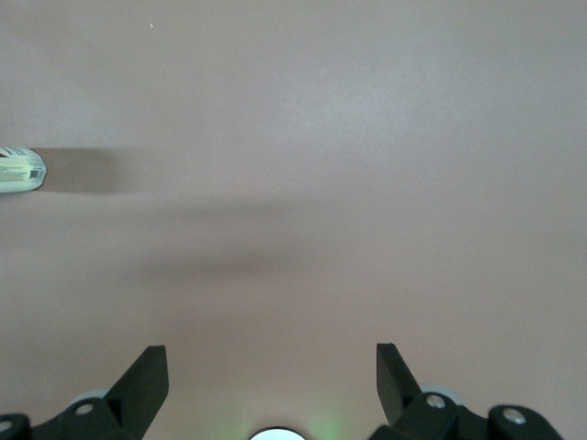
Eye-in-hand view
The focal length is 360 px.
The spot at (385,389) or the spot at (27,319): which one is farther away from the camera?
The spot at (27,319)
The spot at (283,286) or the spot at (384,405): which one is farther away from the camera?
The spot at (283,286)
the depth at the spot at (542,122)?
0.590 metres
